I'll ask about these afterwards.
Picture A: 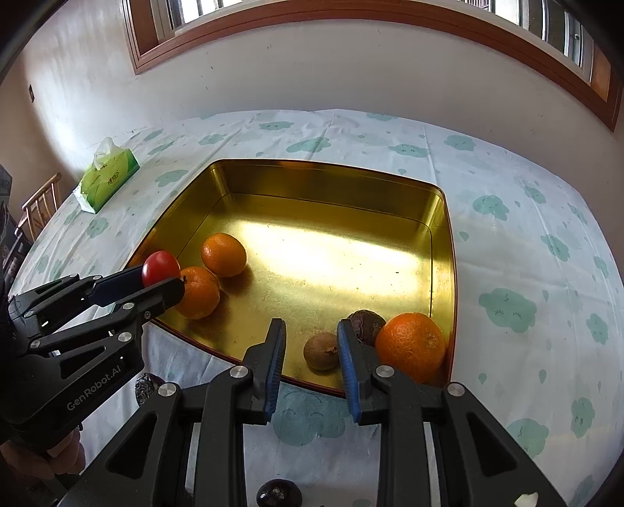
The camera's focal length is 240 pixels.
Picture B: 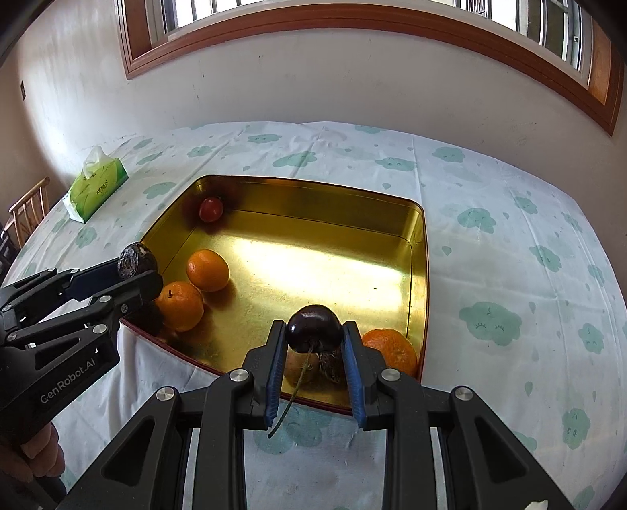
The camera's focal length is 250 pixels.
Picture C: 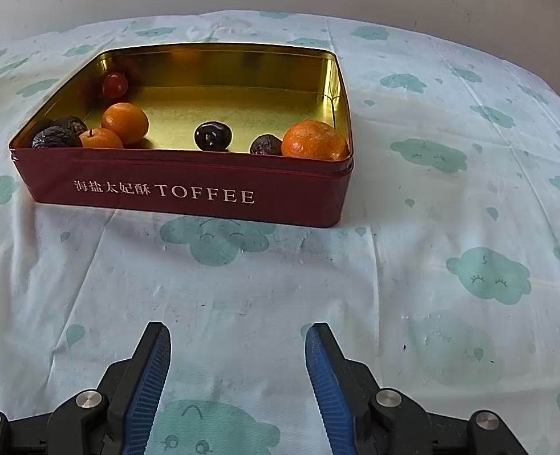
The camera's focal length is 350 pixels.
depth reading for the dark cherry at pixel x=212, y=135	247mm
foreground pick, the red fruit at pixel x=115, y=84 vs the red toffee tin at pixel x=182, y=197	the red toffee tin
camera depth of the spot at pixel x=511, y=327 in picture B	169mm
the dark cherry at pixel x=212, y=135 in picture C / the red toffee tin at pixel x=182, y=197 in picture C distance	62mm
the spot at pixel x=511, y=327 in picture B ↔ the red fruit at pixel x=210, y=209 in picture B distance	332mm
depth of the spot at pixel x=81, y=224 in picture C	210mm
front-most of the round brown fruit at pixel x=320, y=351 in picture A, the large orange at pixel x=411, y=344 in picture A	the large orange
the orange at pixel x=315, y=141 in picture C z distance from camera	205mm
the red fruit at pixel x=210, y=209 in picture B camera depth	256mm
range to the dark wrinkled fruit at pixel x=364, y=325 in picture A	138mm
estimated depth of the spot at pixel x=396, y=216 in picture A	225mm
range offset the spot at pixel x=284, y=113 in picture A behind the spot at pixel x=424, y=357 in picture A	314mm
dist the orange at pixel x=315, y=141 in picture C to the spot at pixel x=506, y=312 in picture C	163mm
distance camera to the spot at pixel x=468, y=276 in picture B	210mm
